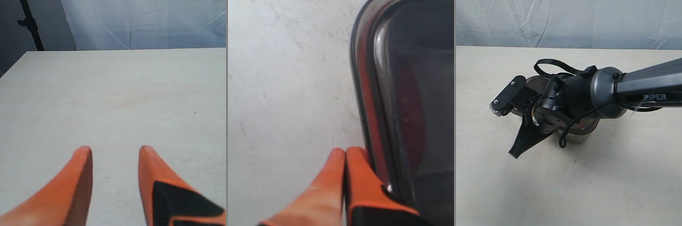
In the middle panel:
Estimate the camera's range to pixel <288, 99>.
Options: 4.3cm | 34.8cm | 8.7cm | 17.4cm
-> 17.4cm
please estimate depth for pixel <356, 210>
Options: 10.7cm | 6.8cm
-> 6.8cm
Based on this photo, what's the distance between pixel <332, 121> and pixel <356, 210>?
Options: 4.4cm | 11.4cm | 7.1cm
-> 11.4cm
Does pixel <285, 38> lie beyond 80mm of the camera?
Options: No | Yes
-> Yes
